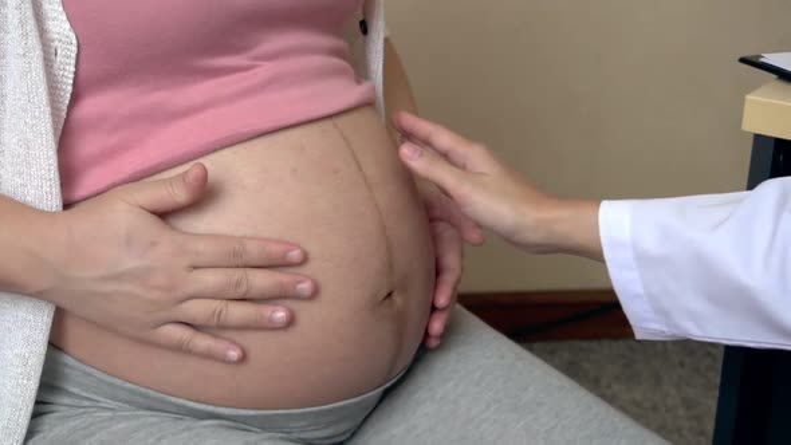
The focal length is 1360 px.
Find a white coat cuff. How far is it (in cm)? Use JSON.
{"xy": [628, 271], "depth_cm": 98.2}
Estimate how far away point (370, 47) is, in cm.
116.7
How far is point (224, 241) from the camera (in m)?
0.940
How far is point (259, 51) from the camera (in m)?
1.020
